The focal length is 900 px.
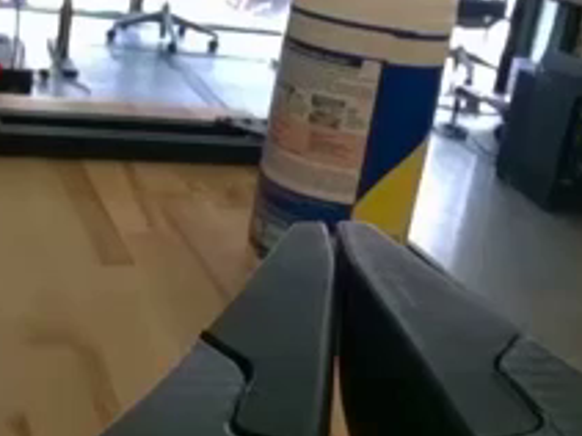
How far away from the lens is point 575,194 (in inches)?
135.97

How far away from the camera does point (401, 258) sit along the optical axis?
0.095 meters

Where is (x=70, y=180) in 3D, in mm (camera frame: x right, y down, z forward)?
(-169, -29, 685)

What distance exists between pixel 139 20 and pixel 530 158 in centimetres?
195.6

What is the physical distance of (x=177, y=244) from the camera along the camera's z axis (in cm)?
61.3

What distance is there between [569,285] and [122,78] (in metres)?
1.948

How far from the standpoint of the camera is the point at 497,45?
4496 millimetres

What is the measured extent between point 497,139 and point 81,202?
10.925ft

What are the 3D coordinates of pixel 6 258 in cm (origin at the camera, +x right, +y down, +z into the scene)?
(-17.4, 2.4, 55.1)

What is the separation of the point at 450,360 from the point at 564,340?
8.142ft

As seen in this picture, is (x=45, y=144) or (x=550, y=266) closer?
(x=45, y=144)

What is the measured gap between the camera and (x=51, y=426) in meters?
0.409

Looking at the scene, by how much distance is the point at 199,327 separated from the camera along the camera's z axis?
0.519 metres

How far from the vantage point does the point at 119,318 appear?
509mm

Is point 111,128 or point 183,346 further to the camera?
point 111,128

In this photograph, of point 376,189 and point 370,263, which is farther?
point 376,189

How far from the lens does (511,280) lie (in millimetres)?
2743

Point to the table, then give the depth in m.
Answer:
(78, 285), 0.534 m
